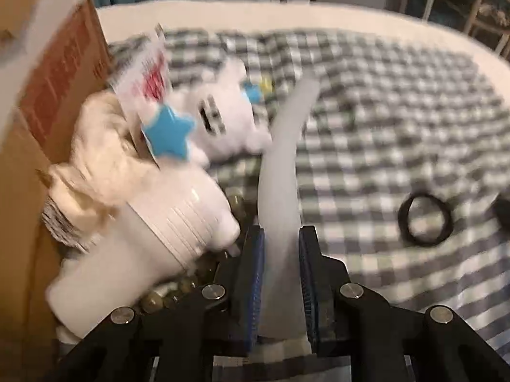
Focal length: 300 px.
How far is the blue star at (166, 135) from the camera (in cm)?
15.0
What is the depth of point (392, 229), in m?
0.16
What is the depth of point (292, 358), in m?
0.12
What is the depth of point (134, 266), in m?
0.11
